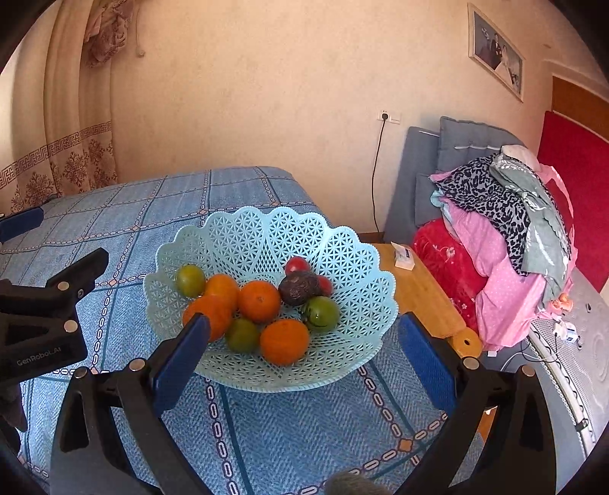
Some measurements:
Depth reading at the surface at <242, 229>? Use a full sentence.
The distance from the camera to the surface at <242, 229> comes out to 10.6 in.
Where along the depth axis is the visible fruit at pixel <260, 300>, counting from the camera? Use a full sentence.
The depth of the visible fruit at pixel <260, 300> is 7.4 in.
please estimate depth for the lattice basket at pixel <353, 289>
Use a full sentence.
Measured from the camera, the lattice basket at pixel <353, 289> is 9.1 in away.
